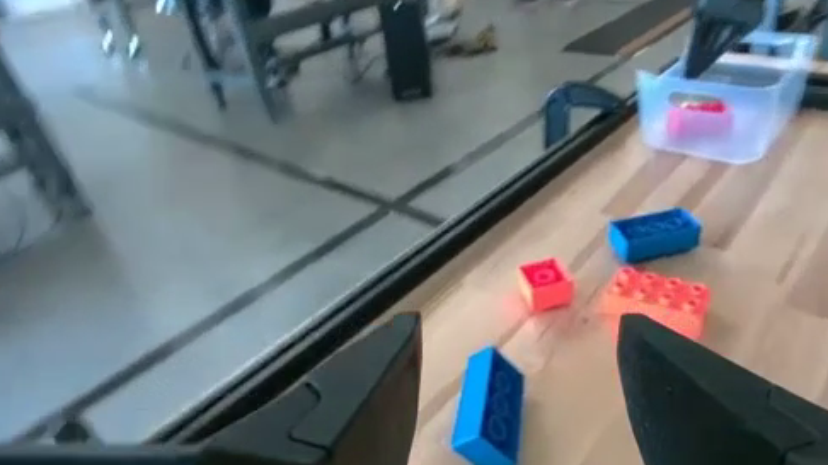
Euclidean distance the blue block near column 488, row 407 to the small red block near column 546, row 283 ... 0.12 meters.
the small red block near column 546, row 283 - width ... 0.04 meters.
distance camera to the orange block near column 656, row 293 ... 0.37 meters.
